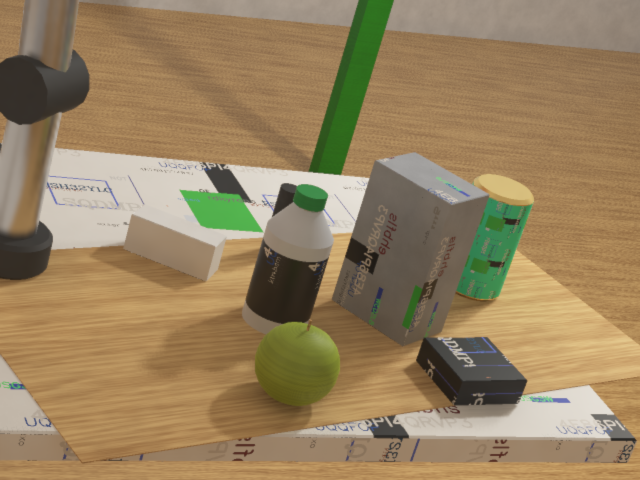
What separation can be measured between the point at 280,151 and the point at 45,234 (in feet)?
6.952

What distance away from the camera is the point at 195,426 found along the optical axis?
4.046ft

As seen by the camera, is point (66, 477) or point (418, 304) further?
point (66, 477)

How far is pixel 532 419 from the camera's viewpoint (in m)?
1.398

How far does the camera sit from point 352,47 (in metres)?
3.249

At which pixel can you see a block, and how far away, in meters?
(174, 242), 1.458 meters

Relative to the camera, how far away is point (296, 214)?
4.493ft

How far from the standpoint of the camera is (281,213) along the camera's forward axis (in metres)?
1.382

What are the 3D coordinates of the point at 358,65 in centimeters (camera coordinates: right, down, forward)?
(8.4, -37.9, 326.6)

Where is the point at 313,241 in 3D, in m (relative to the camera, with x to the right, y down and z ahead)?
(-0.006, 0.001, 1.368)

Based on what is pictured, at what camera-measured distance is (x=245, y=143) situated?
3474mm

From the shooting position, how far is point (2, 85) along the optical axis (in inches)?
51.10

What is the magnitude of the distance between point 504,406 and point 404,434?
13.6 cm

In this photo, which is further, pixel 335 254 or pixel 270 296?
pixel 335 254

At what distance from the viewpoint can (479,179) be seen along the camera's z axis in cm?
156.5

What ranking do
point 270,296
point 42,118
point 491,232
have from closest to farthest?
point 42,118
point 270,296
point 491,232

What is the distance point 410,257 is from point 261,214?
26.4 cm

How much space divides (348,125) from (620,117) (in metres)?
1.390
